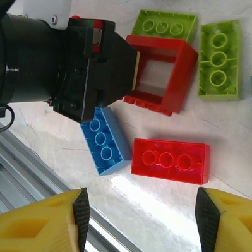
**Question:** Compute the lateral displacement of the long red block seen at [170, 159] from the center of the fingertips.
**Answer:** Right 1.0in

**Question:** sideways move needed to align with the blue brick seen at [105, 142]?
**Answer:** Left 1.3in

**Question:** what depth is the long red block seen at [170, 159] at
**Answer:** 8.1in

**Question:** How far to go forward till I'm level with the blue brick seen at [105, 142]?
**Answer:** 5.1in

